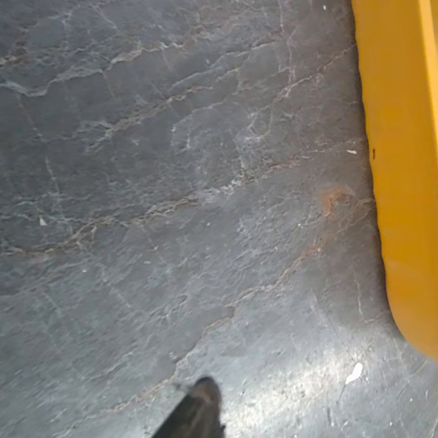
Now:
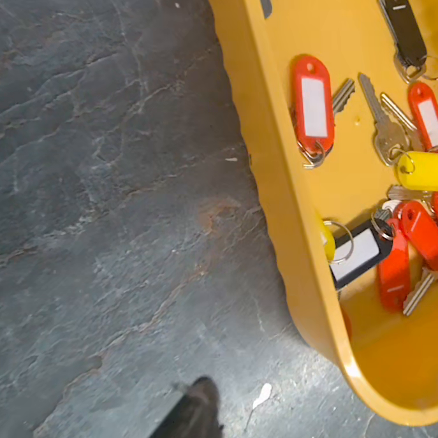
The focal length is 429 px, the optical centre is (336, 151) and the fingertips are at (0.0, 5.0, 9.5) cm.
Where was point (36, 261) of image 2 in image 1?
[195, 212]
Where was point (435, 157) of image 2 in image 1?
out of view
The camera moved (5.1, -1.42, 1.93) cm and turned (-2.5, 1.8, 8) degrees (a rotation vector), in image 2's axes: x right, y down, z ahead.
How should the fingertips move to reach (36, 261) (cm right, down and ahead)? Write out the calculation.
Same point in image 1: (195, 212)
Lens distortion: small
Without the rotation = (195, 212) rotated by (2.5, -1.8, -8) degrees = (190, 214)
Shift in x = 190 - 36 = 154 px
Pixels from centre = 190 - 336 = -146 px
Depth = (focal length * move right - pixels from centre * move ahead) / shift = (429 * 5.1 - (-146) * 1.93) / 154 = (2187.9 - (-281.78)) / 154 = 2469.68 / 154 = 16.0 cm
Right of the camera ~ -11.2 cm
Down from the camera ~ 3.8 cm
From the fingertips = (right, down, depth) - fingertips = (-11.2, 3.8, 16.0) - (0.0, 5.0, 9.5) = (-11.2, -1.2, 6.5) cm
Between the fingers? no
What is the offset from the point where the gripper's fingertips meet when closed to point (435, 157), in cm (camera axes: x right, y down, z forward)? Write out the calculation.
Same point in image 1: out of view, so can't triangulate
Depth by eye ~ 26.4 cm
Right of the camera = (x - centre x) * depth / focal length = (435 - 336) * 26.4 / 429 = 6.1 cm
Down from the camera = (y - centre y) * depth / focal length = (157 - 151) * 26.4 / 429 = 0.4 cm
From the fingertips = (right, down, depth) - fingertips = (6.1, 0.4, 26.4) - (0.0, 5.0, 9.5) = (6.1, -4.6, 16.9) cm
Between the fingers? no
